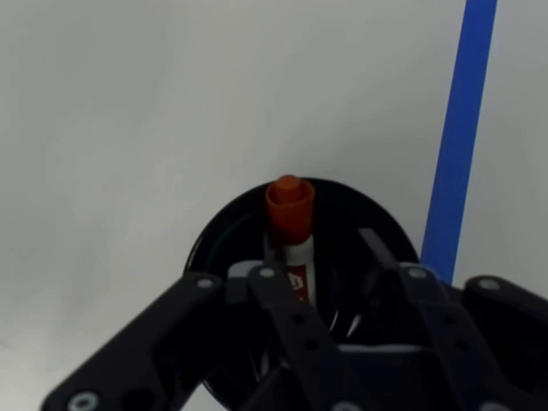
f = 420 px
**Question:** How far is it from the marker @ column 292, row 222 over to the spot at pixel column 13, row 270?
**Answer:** I get 6.9 inches.

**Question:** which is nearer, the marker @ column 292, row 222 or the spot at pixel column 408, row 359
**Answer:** The spot at pixel column 408, row 359 is nearer the lens.

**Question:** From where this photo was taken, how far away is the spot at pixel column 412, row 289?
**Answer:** 4.8 inches or so.

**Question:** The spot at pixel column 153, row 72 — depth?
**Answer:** Roughly 10.5 inches from the viewpoint.

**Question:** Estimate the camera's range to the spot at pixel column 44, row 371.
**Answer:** Close to 8.9 inches.

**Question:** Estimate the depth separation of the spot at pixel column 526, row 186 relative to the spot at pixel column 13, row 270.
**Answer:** It's 2.6 inches deeper.

